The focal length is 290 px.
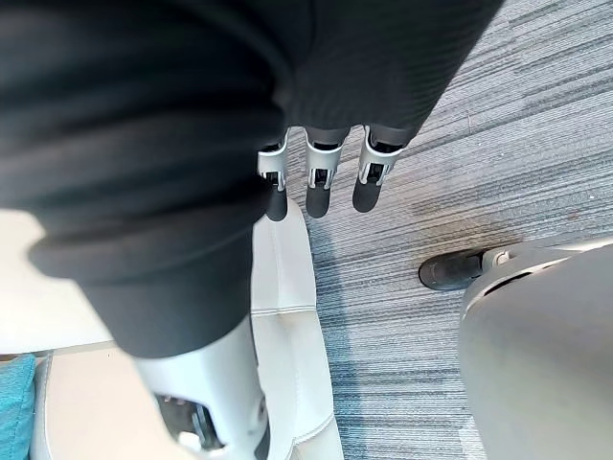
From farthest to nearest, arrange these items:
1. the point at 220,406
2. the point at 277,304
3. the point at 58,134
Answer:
1. the point at 277,304
2. the point at 220,406
3. the point at 58,134

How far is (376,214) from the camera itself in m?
0.585

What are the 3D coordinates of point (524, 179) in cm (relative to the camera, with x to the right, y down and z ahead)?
(38.1, -10.6, 49.0)

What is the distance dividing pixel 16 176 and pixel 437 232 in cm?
57.6

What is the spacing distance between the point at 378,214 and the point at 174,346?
55.8 cm

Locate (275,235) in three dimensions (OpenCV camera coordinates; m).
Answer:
(-0.043, -0.012, 0.517)

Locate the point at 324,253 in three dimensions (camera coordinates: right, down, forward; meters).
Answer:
(0.053, 0.025, 0.620)

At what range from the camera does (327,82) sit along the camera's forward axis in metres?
0.069

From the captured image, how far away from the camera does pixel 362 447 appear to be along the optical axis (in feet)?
1.844

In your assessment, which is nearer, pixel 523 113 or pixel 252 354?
pixel 252 354

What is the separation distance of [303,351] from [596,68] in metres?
0.678

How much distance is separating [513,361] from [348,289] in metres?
0.444

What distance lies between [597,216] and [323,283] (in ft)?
1.527

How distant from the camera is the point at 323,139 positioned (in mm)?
125

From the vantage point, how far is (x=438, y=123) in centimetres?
55.4

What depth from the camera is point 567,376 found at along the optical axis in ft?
0.404

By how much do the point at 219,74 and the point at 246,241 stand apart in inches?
1.32

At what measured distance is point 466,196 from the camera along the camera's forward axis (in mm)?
523

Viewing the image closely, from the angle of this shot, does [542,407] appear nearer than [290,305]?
Yes

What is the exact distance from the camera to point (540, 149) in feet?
1.591

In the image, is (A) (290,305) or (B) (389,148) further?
(A) (290,305)

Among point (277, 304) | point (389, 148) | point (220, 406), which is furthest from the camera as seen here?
point (277, 304)

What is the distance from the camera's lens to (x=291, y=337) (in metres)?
0.471
